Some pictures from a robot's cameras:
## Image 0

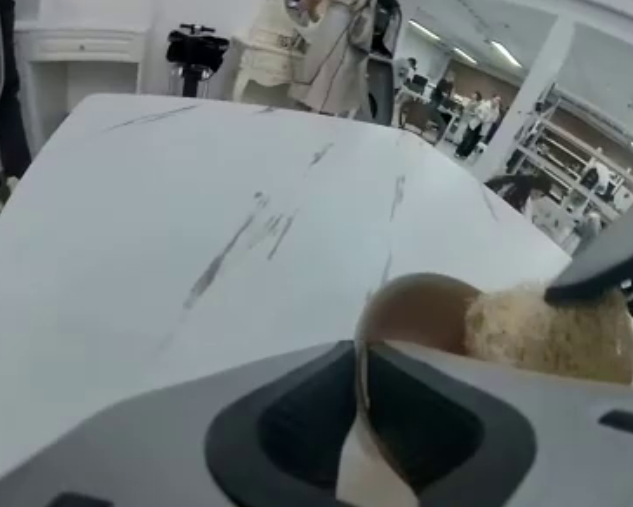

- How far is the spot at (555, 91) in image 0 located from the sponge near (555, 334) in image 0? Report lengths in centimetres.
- 382.9 cm
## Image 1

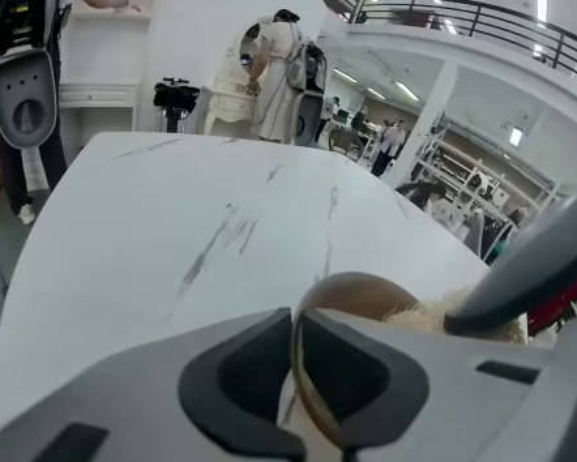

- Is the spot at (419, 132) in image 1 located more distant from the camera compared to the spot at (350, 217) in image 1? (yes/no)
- yes
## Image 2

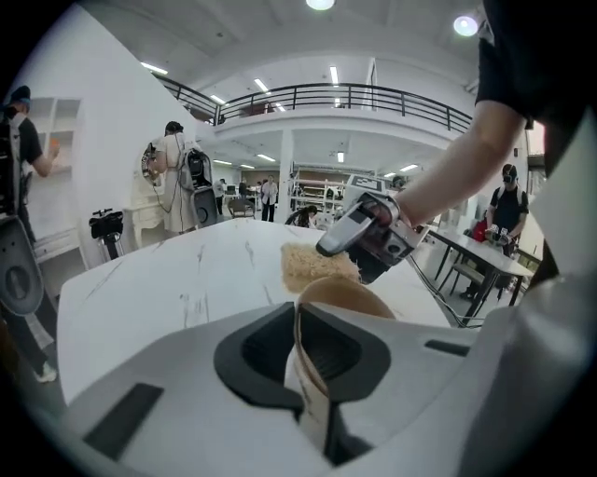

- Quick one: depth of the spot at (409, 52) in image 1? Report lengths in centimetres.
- 232.7 cm
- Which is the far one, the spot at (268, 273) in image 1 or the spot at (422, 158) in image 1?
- the spot at (422, 158) in image 1
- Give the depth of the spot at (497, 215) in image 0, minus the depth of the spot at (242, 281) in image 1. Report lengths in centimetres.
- 20.8 cm
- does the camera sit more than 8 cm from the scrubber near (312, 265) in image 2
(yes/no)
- yes
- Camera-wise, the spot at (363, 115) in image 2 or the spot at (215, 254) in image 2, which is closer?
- the spot at (215, 254) in image 2
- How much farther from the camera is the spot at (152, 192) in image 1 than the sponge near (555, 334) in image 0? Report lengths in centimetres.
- 13.9 cm
